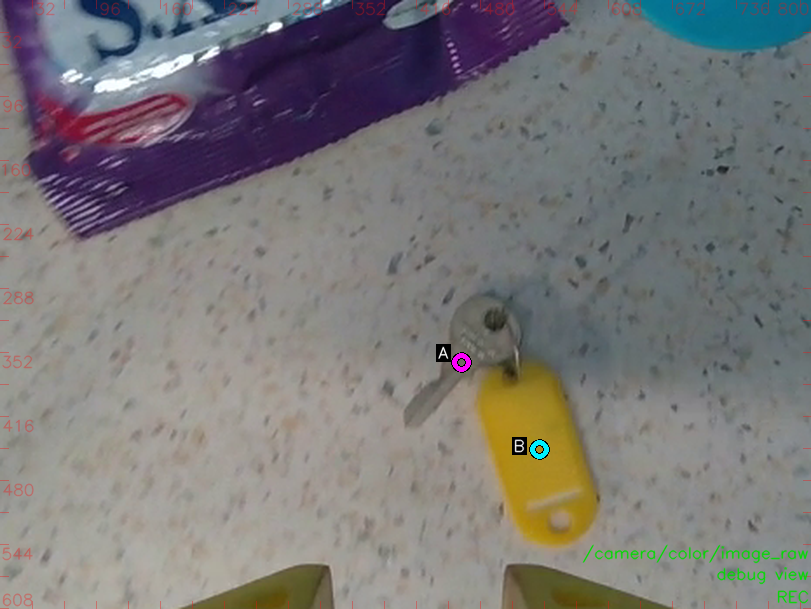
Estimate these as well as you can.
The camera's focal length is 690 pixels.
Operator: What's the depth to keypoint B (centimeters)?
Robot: around 17.1 cm
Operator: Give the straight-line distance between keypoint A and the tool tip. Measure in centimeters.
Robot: around 8.9 cm
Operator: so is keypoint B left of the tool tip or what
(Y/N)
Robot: N
